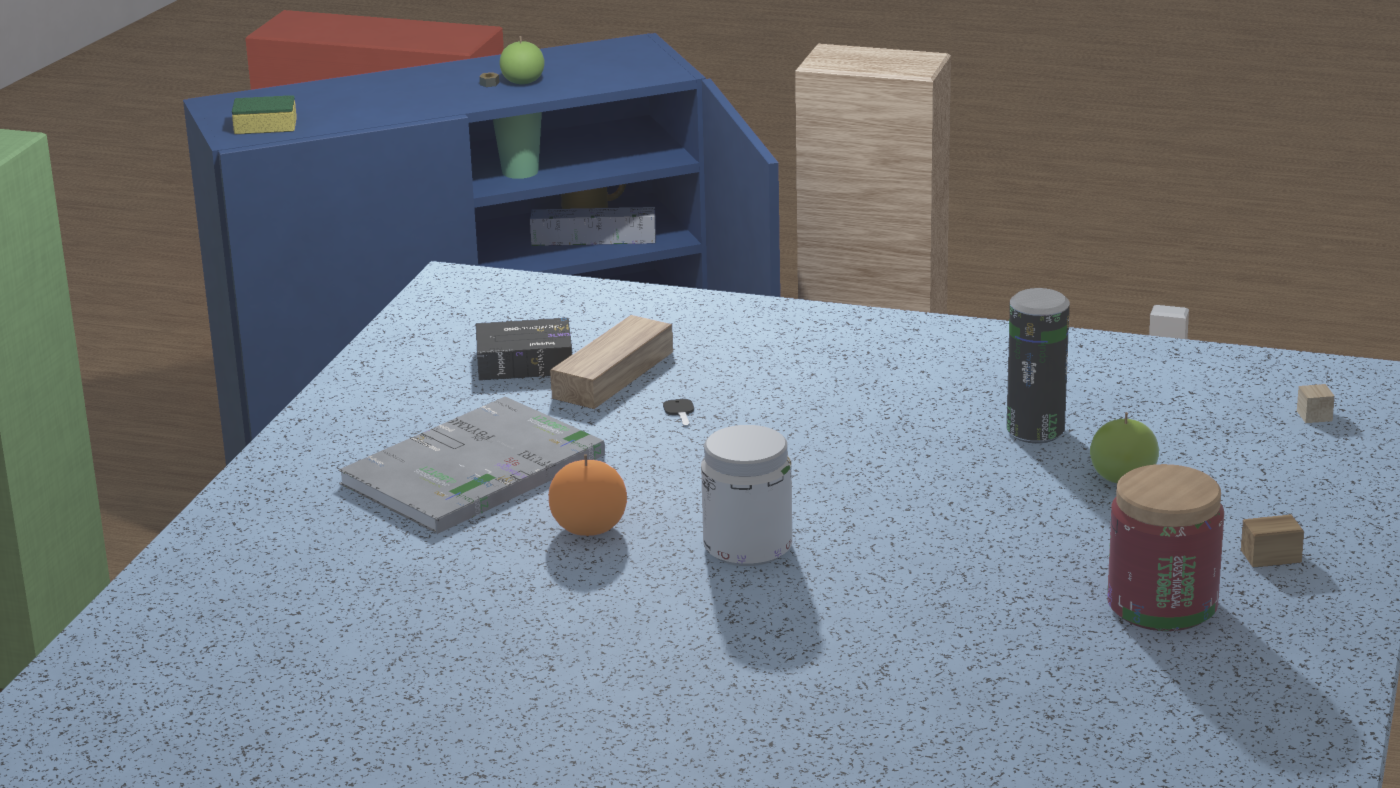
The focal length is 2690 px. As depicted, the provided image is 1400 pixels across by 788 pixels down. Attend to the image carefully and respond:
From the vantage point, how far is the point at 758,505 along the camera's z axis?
87.49 inches

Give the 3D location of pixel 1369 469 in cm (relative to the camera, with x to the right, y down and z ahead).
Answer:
(59.1, 6.7, 237.8)

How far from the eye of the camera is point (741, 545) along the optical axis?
2.238 metres

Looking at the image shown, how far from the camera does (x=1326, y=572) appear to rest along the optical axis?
2219 millimetres

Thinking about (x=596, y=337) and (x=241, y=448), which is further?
(x=241, y=448)

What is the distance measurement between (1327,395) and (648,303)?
2.273ft

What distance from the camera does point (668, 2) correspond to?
257.25 inches

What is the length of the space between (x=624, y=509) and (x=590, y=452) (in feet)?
0.463

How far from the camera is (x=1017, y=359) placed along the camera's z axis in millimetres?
2408

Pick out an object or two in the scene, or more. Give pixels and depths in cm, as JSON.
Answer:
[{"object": "box", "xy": [521, 347], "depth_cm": 258.3}]

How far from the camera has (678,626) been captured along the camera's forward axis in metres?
2.169

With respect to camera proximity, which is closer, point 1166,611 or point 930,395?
point 1166,611

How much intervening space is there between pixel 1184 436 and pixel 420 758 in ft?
2.675

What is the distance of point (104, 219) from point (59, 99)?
757 mm

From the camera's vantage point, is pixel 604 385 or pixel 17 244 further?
pixel 17 244

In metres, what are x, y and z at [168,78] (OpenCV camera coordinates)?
(-1.210, -0.718, 6.131)

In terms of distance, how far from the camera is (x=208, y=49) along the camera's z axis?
20.694ft

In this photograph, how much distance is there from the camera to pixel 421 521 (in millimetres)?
2332
